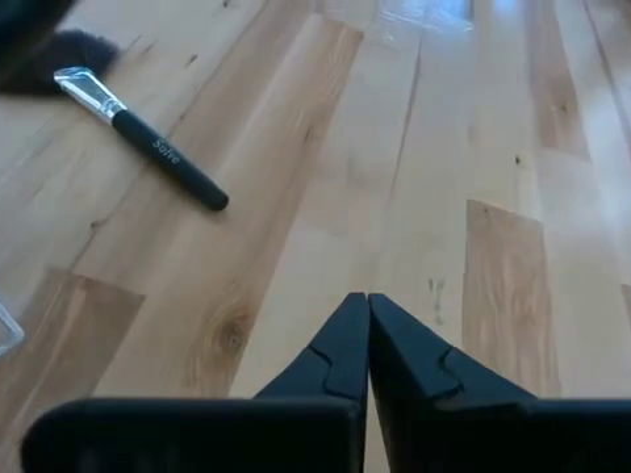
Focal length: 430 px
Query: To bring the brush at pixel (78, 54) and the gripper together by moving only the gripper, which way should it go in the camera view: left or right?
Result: left
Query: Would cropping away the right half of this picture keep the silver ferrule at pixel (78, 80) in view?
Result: yes
